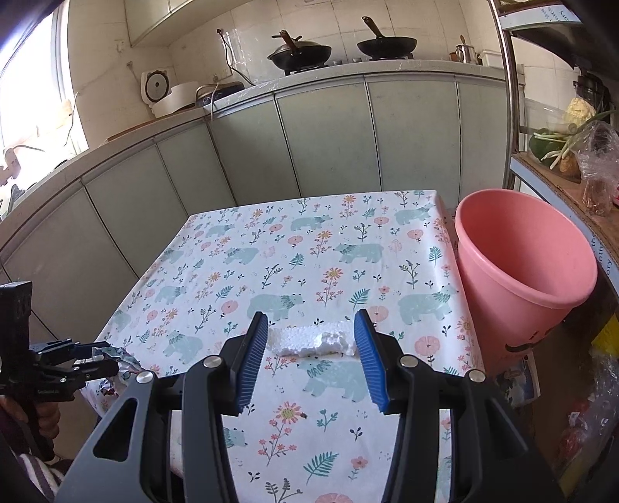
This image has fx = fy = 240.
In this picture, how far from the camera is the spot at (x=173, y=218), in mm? 832 mm
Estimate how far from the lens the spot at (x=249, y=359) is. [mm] 86 mm
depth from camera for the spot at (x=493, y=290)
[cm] 18.5 cm
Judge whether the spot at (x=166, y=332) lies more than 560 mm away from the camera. no
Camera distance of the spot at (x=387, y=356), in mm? 78 mm
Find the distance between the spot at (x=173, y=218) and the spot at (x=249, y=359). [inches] 36.6 in
